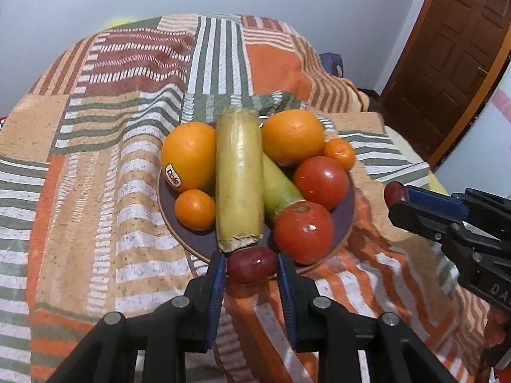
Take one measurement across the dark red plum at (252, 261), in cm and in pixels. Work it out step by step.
Physical size ≈ 2.0 cm
Opposite edges: (252, 246), (252, 284)
Size in pixels = 284 − 246 = 38 px
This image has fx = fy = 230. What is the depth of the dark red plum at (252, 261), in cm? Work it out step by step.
Distance from the camera = focal length × physical size / size in pixels = 230 × 2.0 / 38 = 12.1 cm
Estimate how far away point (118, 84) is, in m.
0.265
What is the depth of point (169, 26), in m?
0.346
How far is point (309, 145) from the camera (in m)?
0.204
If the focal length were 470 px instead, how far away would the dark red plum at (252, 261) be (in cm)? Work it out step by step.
Distance from the camera = focal length × physical size / size in pixels = 470 × 2.0 / 38 = 24.7 cm
